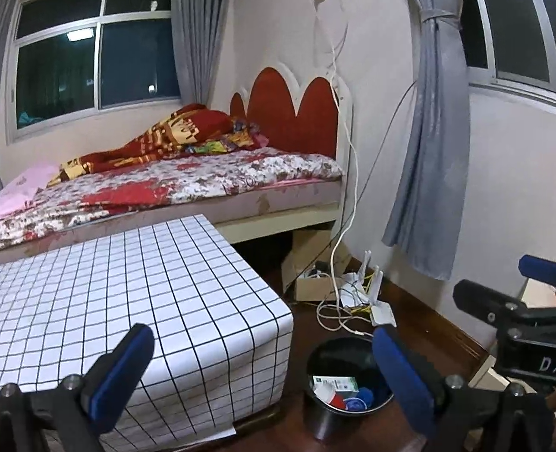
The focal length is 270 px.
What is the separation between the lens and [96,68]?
1505 mm

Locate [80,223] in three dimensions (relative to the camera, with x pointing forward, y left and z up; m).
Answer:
(0.659, 0.615, 0.021)

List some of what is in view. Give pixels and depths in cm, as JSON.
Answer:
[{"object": "black grid", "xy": [96, 300], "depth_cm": 40.9}]

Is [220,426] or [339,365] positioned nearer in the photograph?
[220,426]

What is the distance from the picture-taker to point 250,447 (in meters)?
0.499

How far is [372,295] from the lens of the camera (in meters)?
1.041

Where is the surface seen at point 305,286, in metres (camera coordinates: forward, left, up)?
(1.056, -0.114, -0.247)

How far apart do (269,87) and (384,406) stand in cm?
172.6

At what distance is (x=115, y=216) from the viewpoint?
718 mm

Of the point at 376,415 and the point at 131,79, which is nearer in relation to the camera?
the point at 376,415

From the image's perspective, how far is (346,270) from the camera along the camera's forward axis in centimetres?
135.2

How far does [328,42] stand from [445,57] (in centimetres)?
74.1

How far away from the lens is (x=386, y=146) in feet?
3.318

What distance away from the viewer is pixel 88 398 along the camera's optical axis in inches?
2.10

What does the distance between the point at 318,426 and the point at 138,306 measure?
0.502 m

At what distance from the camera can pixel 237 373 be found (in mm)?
383

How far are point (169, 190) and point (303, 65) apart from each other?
107.1cm

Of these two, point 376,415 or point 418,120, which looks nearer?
point 376,415
